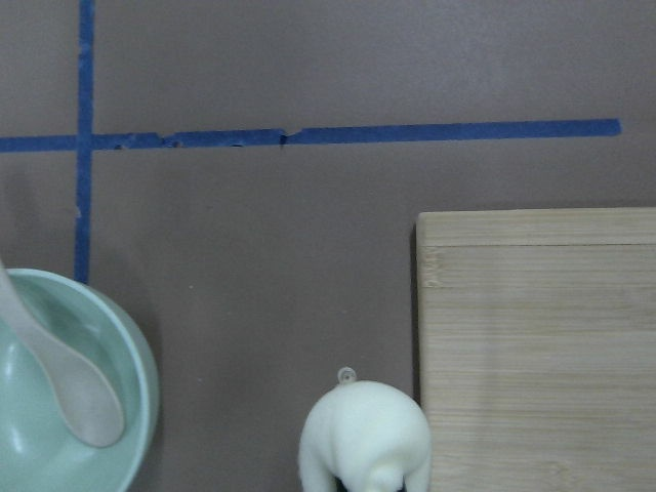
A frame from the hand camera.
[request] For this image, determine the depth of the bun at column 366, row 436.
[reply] 15.5cm
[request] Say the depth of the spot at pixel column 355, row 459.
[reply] 15.2cm
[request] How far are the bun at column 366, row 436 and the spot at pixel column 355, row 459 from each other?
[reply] 0.8cm
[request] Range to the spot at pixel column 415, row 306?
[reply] 28.1cm
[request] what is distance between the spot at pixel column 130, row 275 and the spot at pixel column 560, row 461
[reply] 27.4cm
